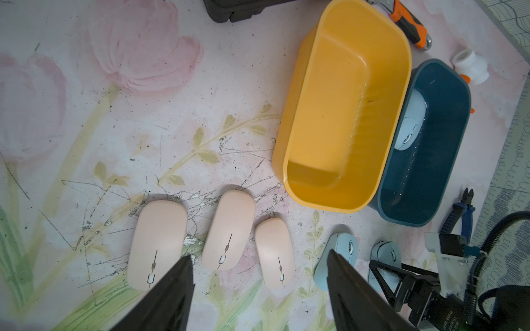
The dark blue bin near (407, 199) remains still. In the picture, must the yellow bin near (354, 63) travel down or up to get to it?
down
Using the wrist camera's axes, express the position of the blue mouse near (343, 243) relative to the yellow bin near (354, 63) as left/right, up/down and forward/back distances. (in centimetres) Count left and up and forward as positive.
(+0.7, -28.3, +2.5)
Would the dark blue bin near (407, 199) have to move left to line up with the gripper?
Yes
